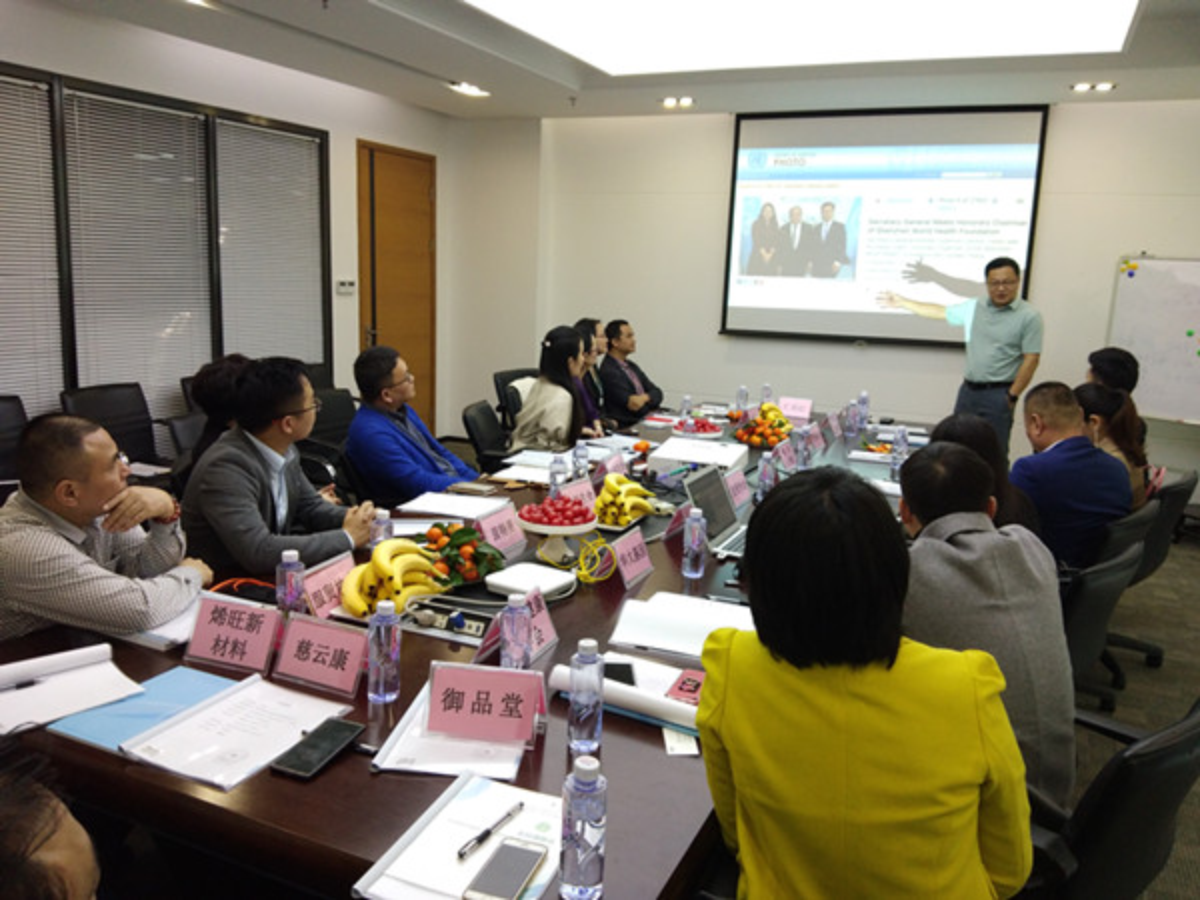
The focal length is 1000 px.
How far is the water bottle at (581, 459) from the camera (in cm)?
358.6
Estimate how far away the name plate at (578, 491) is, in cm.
325.7
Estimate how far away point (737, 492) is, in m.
3.369
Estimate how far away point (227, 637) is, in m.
1.851
